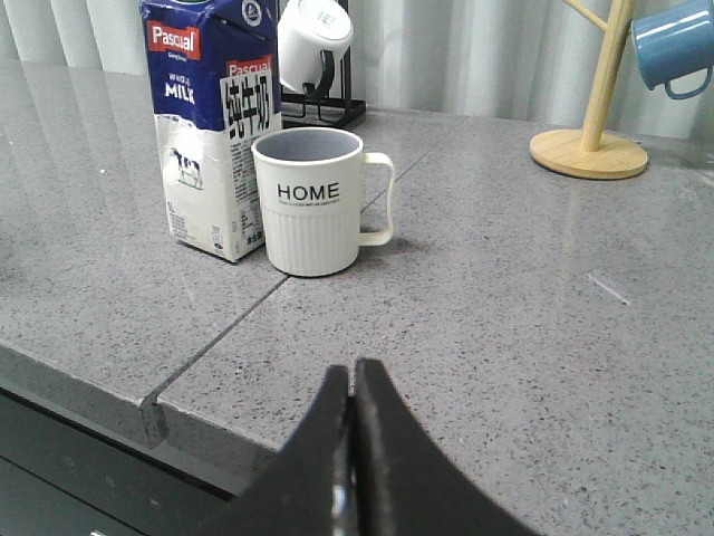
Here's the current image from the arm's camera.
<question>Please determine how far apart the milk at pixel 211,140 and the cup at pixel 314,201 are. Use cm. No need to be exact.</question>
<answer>8 centimeters</answer>
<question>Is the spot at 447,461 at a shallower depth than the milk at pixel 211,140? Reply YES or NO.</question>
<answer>YES</answer>
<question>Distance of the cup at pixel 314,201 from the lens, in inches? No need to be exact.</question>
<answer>15 inches</answer>
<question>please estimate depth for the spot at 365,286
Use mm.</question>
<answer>416 millimeters</answer>
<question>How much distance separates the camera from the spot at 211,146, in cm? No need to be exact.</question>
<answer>39 centimeters</answer>
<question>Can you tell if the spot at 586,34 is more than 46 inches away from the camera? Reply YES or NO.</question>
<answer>NO</answer>
